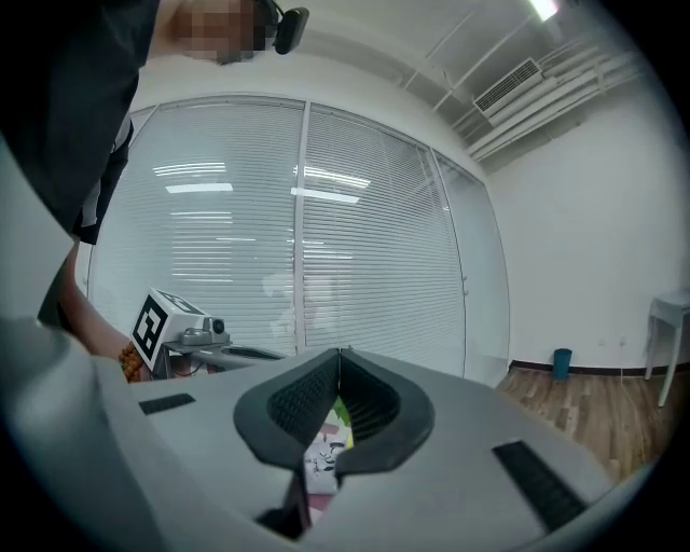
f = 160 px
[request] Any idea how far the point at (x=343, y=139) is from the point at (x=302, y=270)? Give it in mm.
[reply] I get 845 millimetres.
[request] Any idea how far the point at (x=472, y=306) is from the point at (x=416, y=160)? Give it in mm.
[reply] I get 1208 millimetres.
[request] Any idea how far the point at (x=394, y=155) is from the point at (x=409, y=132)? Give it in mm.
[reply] I get 428 millimetres.
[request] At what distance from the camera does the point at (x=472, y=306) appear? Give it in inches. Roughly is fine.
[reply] Maybe 41 inches.
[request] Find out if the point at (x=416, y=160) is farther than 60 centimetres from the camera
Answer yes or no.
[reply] Yes
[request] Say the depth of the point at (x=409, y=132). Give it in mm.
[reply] Depth: 1067 millimetres.
